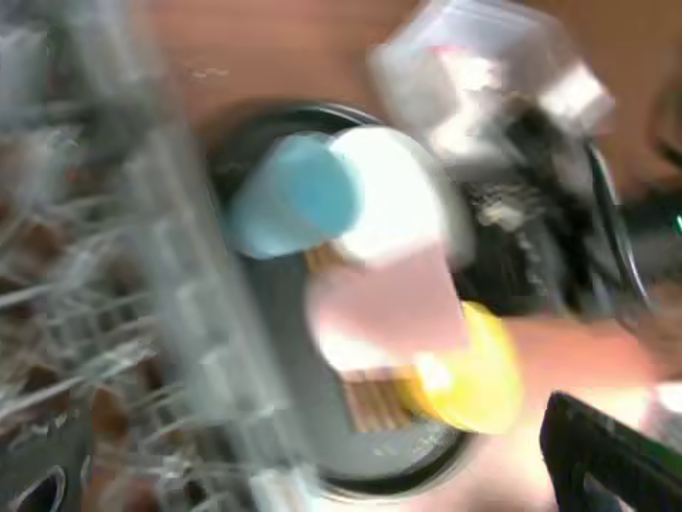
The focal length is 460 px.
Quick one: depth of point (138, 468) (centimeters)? Close to 26.4 cm.
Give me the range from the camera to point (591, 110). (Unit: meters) 0.709 m from the camera.
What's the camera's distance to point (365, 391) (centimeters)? It's 40.2 cm away.
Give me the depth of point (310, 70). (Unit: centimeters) 48.5 cm, roughly.
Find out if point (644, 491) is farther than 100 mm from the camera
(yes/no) No
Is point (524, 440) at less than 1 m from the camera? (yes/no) Yes
